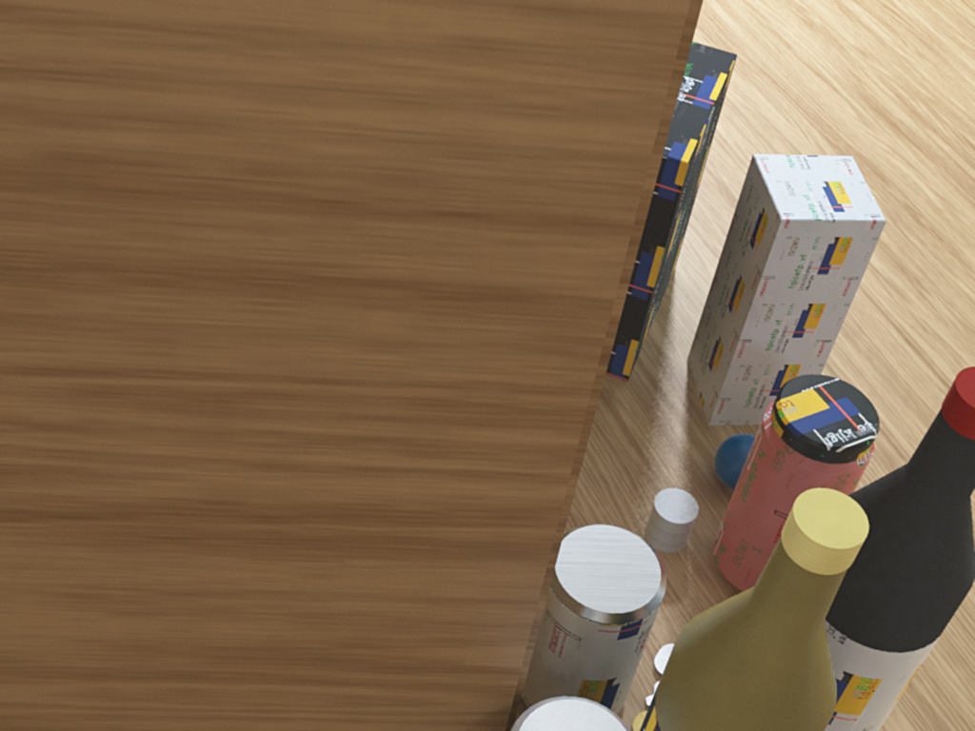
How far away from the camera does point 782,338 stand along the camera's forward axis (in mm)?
902

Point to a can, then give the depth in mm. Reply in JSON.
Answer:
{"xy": [596, 617], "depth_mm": 687}

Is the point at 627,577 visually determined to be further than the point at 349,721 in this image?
Yes

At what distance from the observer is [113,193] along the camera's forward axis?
420mm

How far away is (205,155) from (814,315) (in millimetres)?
572

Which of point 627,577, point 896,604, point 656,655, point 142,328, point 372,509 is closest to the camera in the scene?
point 142,328

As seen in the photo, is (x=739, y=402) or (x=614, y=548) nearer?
(x=614, y=548)

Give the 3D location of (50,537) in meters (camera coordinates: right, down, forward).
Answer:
(-0.181, 0.071, 0.545)

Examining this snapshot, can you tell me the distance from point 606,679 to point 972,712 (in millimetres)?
254

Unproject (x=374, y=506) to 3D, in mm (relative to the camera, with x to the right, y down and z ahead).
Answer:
(-46, 58, 540)

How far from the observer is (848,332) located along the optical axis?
1.052 meters

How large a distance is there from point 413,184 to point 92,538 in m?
0.228

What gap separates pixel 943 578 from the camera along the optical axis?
0.626m

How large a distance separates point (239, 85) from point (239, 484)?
0.188 m

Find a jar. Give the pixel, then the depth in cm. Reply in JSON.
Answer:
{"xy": [791, 462], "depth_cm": 76.5}

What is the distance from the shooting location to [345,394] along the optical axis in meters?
0.491

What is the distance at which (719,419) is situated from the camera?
95.6cm

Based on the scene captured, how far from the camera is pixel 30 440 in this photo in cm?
50.2

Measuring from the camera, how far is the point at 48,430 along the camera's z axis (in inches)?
19.62
